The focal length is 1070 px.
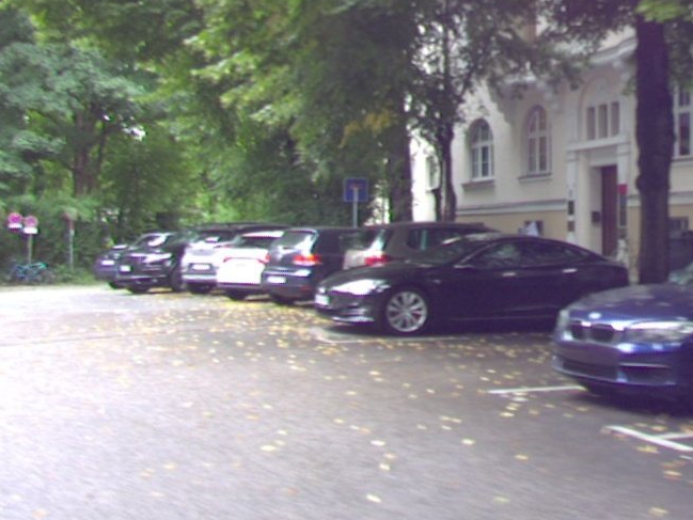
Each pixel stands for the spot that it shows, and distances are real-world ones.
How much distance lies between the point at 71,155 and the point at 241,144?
1771 cm

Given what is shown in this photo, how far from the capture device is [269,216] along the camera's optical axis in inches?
1270

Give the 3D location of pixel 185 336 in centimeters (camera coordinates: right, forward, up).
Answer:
(-201, 1498, -97)

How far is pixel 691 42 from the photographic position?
60.5 ft

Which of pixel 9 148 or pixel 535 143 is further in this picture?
pixel 9 148

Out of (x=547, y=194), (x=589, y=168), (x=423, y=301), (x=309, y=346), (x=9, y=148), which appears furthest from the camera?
(x=9, y=148)

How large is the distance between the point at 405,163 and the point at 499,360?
14.9m

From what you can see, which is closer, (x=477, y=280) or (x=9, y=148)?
(x=477, y=280)

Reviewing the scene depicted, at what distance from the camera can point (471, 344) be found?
13.8 m

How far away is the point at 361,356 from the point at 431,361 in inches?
44.4

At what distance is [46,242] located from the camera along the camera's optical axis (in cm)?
4596

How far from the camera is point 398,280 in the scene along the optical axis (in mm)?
14832

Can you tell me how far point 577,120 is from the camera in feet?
98.3

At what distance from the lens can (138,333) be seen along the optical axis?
15724mm

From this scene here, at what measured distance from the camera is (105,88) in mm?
46646

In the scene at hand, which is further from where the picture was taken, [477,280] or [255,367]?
[477,280]

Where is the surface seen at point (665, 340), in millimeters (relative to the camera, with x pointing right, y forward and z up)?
(2443, 7972, -615)

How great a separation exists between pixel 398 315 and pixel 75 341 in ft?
13.2

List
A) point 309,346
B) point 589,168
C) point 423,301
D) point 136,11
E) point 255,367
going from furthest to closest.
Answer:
point 589,168 → point 136,11 → point 423,301 → point 309,346 → point 255,367

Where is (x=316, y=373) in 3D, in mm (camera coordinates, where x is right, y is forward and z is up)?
(-249, 11121, -1096)

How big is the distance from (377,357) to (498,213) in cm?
2292

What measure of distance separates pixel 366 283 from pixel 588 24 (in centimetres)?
743

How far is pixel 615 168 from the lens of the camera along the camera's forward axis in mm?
29321
